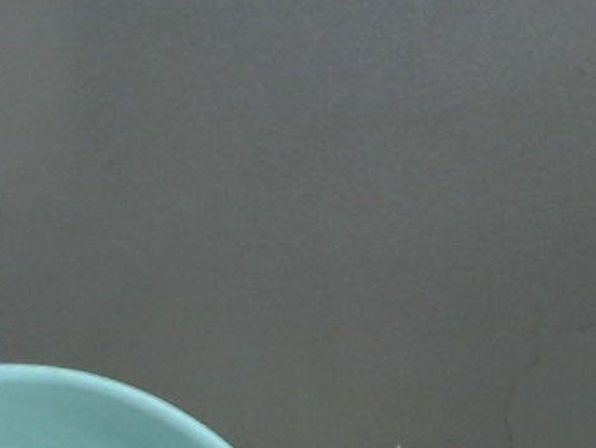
How far into the scene is the point at (298, 327), counting from the camera?
[A] 11 centimeters [B] 19 centimeters
B
So how far away from us is the point at (535, 359) in this picture?
[A] 18 centimeters [B] 9 centimeters
A
Estimate the distance from the camera to the point at (559, 11).
[A] 19 centimeters [B] 13 centimeters [C] 28 centimeters [D] 42 centimeters
A
